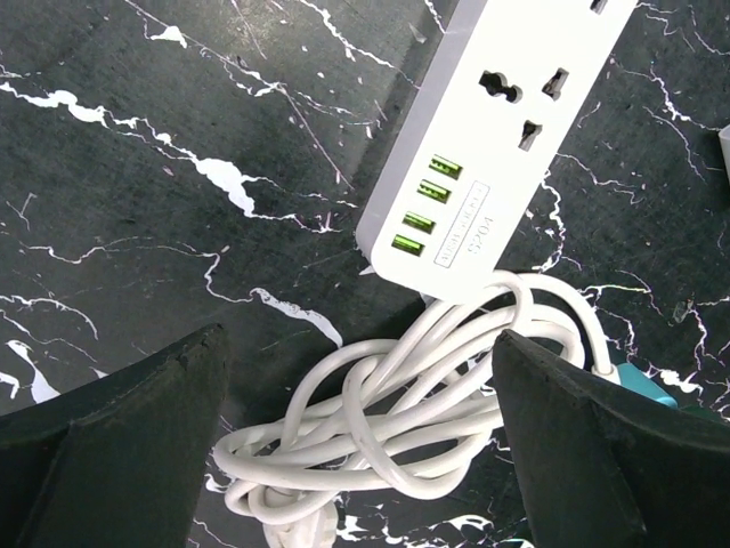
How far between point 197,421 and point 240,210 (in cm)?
9.7

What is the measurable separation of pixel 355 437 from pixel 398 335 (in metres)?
0.063

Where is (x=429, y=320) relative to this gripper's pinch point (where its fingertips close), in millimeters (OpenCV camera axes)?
(30, 1, 66)

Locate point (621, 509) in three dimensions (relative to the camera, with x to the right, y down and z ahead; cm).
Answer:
(3.9, 3.6, 7.4)

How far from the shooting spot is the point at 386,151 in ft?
0.652

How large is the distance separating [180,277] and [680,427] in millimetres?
179

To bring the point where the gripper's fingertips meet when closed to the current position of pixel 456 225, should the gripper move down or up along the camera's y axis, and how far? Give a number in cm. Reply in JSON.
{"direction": "up", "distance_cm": 3.7}

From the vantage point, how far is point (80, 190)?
183 mm

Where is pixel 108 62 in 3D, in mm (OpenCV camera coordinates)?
(-89, -73, 170)

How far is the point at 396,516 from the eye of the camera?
273 millimetres

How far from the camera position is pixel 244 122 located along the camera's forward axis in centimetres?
18.5

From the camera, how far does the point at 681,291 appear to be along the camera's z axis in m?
0.252

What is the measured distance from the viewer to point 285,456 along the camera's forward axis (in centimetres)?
18.8

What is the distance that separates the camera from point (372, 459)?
177 mm

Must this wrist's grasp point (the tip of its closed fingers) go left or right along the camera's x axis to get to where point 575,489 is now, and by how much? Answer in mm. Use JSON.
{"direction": "right", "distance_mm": 41}

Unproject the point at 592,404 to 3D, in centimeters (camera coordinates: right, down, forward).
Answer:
(4.0, 2.3, 8.6)

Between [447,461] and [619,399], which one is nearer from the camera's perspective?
[619,399]

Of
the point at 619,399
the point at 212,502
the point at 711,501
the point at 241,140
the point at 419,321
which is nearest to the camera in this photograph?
the point at 711,501

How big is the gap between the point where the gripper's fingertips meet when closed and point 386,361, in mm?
64

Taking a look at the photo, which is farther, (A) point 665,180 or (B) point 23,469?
(A) point 665,180

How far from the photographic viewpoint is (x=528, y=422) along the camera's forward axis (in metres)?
0.117

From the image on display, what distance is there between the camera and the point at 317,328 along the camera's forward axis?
22.1 centimetres

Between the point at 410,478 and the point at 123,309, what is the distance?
0.133m

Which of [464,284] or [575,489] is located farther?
[464,284]

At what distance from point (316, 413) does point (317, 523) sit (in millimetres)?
47

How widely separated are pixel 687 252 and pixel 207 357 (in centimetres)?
23.5

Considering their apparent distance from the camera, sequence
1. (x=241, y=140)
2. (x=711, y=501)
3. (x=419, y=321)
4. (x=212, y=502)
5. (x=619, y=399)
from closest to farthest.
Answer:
(x=711, y=501) < (x=619, y=399) < (x=241, y=140) < (x=419, y=321) < (x=212, y=502)
